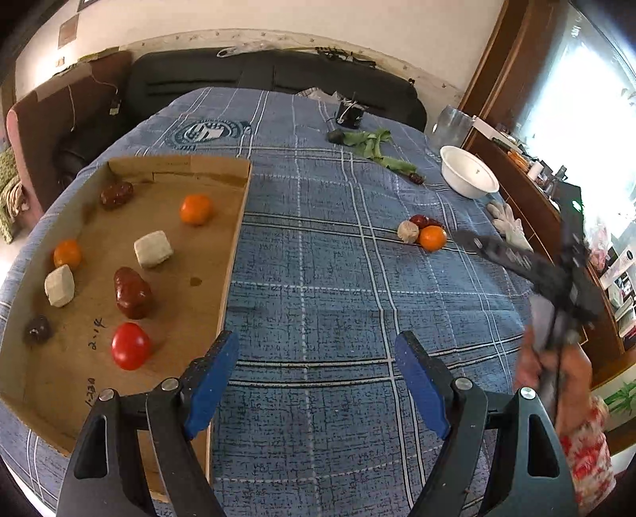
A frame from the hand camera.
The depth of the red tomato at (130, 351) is 11.6 cm.
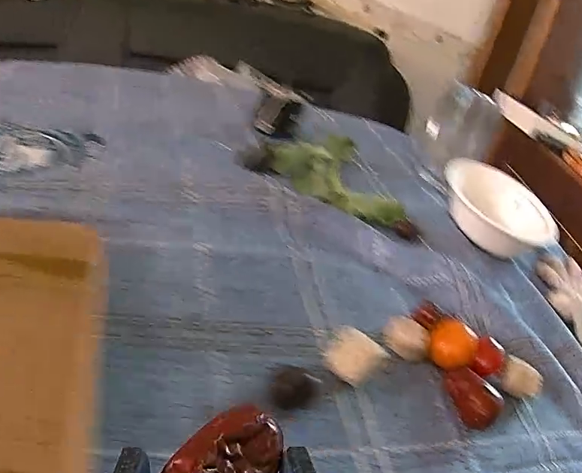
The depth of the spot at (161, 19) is 121.5 cm.
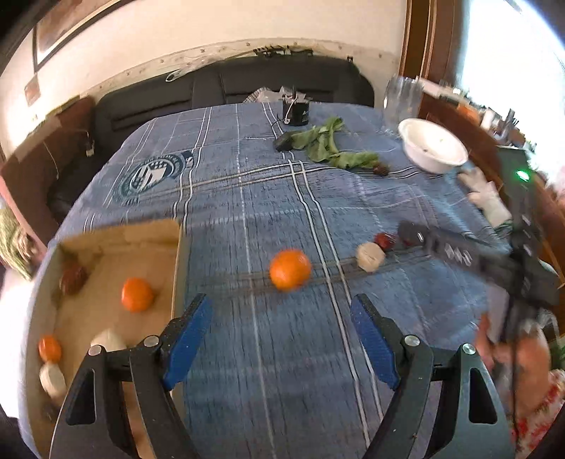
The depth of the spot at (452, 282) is 18.9 cm.
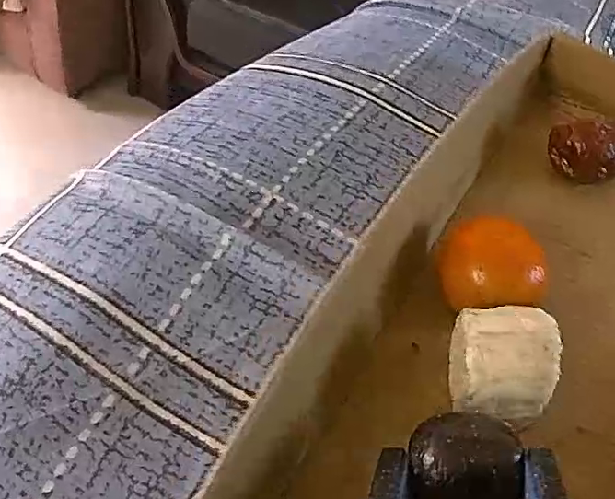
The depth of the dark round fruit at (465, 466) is 10.3 cm.
